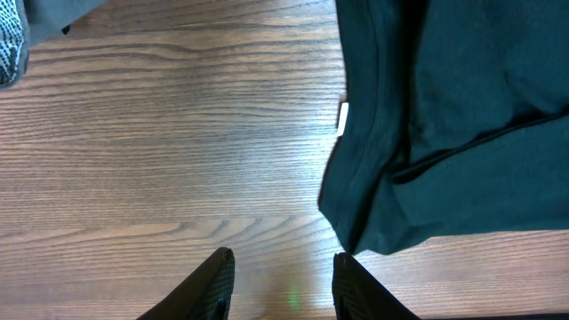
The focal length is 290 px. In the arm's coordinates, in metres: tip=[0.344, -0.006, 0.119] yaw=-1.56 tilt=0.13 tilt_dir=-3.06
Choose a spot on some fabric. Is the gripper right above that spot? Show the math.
Fabric: at (449, 164)
Going straight down, the gripper lands at: (283, 108)
Error right in the image ≈ 0.129 m
Error up in the image ≈ -0.042 m
Image right, in the arm's axes = (cos(yaw), sin(yaw)) = (cos(-1.56), sin(-1.56)) = (0.011, -1.000)
Image up, in the arm's axes = (-sin(yaw), cos(yaw)) = (1.000, 0.011)
Move = error right · image right + error up · image up = 0.129 · (0.011, -1.000) + (-0.042) · (1.000, 0.011) = (-0.041, -0.129) m
Target = tip + move = (0.344, -0.006) + (-0.041, -0.129) = (0.303, -0.135) m
Length of the move = √((-0.041)² + (-0.129)²) = 0.135 m
Lined up (within 0.02 m)? 0.135 ≥ 0.02, so no
